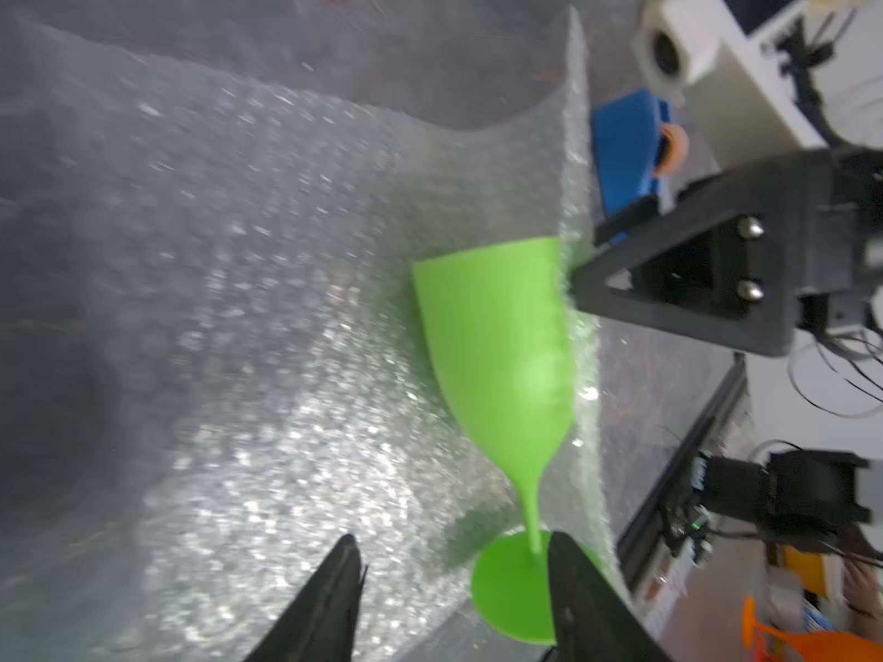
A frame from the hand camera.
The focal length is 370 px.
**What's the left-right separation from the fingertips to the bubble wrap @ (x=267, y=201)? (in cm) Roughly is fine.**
8 centimeters to the left

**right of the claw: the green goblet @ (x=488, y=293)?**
yep

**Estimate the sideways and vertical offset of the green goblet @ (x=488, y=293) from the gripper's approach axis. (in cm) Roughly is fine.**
1 centimeter to the right, 3 centimeters up

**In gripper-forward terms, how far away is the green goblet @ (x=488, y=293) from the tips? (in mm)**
80 millimeters

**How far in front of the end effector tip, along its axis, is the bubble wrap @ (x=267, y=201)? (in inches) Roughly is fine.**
4 inches

